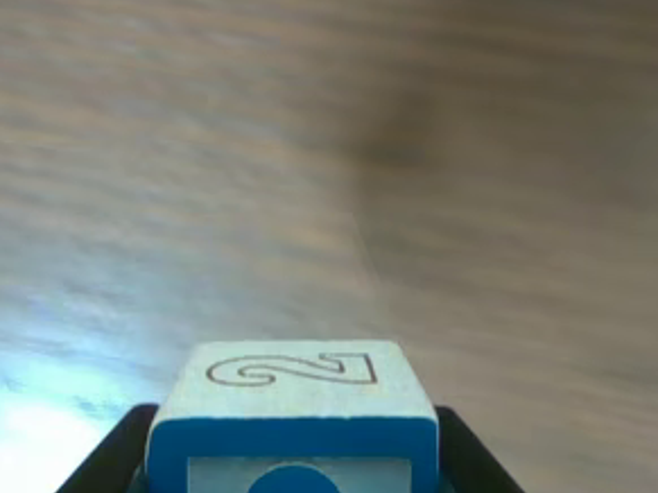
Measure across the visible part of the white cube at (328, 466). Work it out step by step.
True span ≈ 3.0 cm
Opposite edges: (148, 466), (437, 466)
Apparent span = 437 - 148 = 289 px
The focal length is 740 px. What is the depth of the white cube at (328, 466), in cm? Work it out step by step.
Distance from the camera = focal length × true span / apparent span = 740 × 3.0 / 289 = 7.7 cm
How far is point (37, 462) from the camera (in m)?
0.168
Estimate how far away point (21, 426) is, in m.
0.168
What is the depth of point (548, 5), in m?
0.159
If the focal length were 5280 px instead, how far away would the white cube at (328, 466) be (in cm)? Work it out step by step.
Distance from the camera = focal length × true span / apparent span = 5280 × 3.0 / 289 = 54.8 cm
